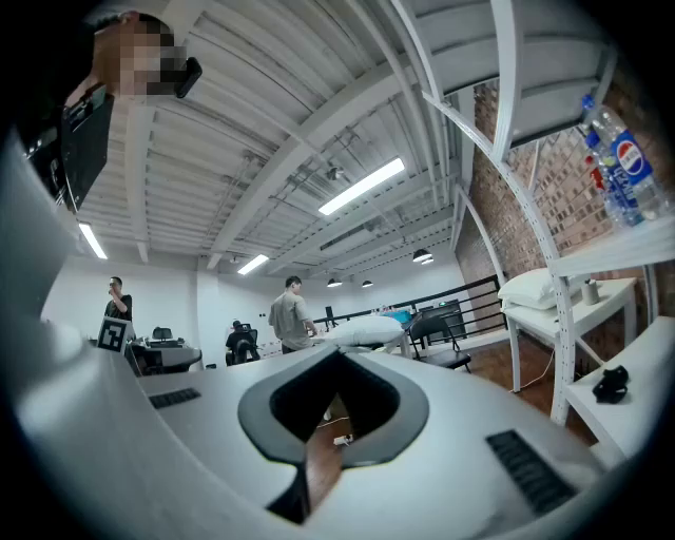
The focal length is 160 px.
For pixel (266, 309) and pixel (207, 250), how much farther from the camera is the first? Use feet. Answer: 5.1
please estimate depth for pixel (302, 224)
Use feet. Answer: 11.2
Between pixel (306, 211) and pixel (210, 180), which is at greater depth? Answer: pixel (306, 211)
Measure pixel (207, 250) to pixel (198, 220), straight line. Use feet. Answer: 3.8
